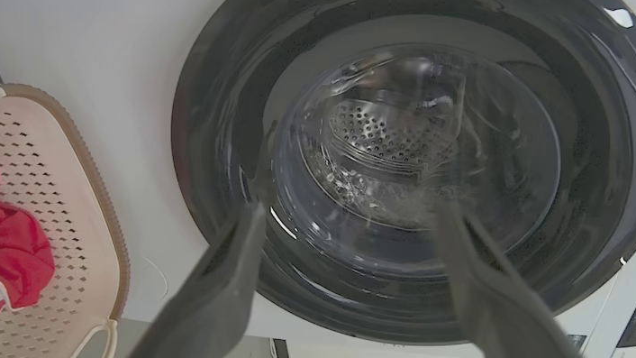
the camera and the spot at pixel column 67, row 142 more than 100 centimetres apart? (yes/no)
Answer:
No.
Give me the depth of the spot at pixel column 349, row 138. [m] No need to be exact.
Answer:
0.54 metres.
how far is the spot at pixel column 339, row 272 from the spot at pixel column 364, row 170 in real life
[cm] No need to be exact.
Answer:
16 centimetres.
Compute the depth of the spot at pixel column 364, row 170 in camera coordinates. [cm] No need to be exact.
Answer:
57 centimetres.
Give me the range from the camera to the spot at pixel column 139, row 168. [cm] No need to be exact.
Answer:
59 centimetres.
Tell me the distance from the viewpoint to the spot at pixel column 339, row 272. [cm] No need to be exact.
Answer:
63 centimetres.
